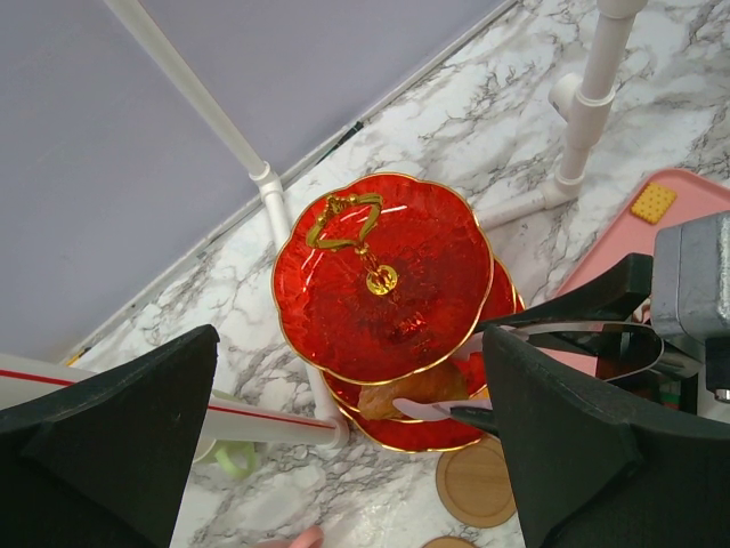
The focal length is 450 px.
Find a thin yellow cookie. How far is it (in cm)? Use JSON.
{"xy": [657, 199], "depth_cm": 51.8}
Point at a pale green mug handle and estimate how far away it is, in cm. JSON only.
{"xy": [234, 470], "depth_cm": 46.4}
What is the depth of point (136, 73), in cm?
46.6
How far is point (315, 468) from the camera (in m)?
0.521
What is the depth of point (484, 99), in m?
0.645
